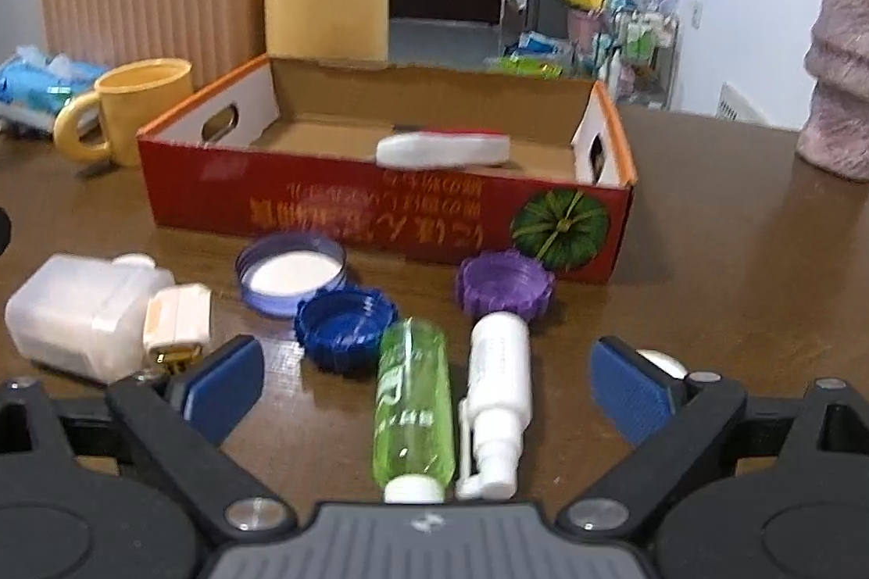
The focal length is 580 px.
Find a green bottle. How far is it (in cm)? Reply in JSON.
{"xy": [413, 405], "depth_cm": 22.6}
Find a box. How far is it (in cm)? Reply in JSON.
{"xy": [381, 217], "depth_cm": 35.6}
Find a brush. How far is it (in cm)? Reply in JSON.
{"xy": [445, 147], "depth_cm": 31.1}
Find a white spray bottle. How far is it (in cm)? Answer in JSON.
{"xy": [495, 397], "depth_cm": 23.8}
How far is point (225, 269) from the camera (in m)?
0.36
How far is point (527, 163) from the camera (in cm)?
50.9
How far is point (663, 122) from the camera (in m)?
0.64
